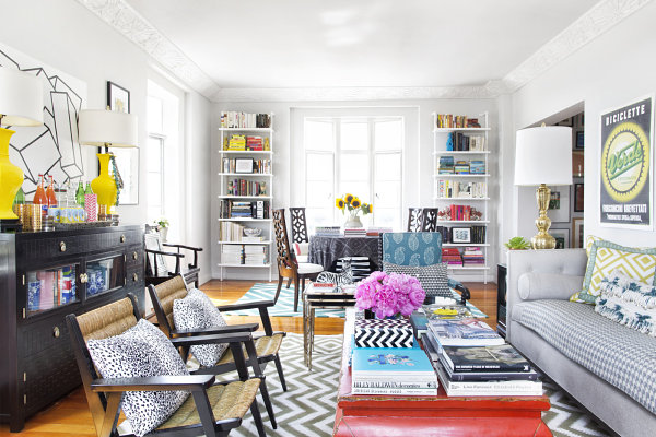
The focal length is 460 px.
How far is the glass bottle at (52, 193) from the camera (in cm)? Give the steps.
Endpoints: (48, 175), (52, 207)
Actual span ≈ 19.9 cm
Apparent span = √((52 − 48)² + (207 − 175)²) = 32 px
Depth = focal length × actual span / apparent span = 460 × 19.9 / 32 = 286.1 cm
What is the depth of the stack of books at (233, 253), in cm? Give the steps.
Endpoints: (220, 254), (243, 254)
Actual span ≈ 35.0 cm
Apparent span = 243 − 220 = 23 px
Depth = focal length × actual span / apparent span = 460 × 35.0 / 23 = 700.0 cm
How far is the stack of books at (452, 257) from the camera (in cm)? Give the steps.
Endpoints: (441, 258), (462, 258)
Actual span ≈ 30.6 cm
Apparent span = 462 − 441 = 21 px
Depth = focal length × actual span / apparent span = 460 × 30.6 / 21 = 670.3 cm
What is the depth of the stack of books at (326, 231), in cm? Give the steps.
Endpoints: (314, 231), (340, 231)
Actual span ≈ 32.5 cm
Apparent span = 340 − 314 = 26 px
Depth = focal length × actual span / apparent span = 460 × 32.5 / 26 = 575.0 cm
